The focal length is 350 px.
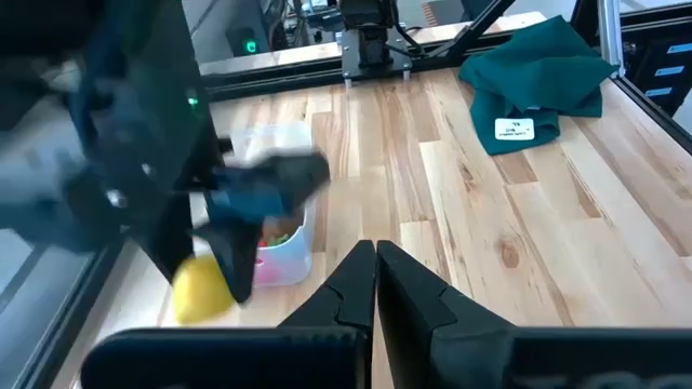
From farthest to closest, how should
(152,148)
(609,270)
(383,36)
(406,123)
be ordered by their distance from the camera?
(383,36) → (406,123) → (609,270) → (152,148)

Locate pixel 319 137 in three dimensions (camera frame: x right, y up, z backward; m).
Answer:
(-0.047, 0.098, -0.568)

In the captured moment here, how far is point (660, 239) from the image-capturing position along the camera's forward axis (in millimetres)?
359

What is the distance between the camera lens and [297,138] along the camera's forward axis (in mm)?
576

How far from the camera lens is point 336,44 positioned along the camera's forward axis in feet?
2.498

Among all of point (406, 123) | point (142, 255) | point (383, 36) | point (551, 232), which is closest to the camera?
point (551, 232)

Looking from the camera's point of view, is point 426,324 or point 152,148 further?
point 152,148

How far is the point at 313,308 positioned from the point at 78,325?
45.5 centimetres

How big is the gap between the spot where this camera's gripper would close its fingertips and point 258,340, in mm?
78

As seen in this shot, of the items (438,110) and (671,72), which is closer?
(438,110)

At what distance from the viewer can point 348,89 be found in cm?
65.5

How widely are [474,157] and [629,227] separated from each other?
0.628ft

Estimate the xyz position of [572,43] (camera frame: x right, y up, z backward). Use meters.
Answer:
(0.333, 0.230, -0.516)

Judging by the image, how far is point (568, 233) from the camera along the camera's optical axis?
0.380 m

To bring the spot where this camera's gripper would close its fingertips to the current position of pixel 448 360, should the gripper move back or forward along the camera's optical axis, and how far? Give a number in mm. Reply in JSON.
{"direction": "back", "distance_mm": 56}

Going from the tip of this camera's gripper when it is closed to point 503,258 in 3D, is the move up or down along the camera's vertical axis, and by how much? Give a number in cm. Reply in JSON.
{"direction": "down", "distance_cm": 4.6}

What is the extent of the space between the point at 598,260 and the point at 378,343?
0.239 meters

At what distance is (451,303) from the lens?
0.067m

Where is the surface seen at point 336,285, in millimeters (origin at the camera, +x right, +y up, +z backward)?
(-3, -18, -74)

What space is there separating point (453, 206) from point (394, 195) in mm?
77

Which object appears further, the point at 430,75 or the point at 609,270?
the point at 430,75

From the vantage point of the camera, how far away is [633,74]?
666 mm

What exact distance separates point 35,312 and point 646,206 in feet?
2.344

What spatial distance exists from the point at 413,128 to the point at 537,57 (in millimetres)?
210

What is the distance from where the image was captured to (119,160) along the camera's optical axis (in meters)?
0.162

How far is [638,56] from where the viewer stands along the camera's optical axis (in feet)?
2.103

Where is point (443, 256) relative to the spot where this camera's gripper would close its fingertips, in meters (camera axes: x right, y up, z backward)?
(0.094, -0.045, -0.274)
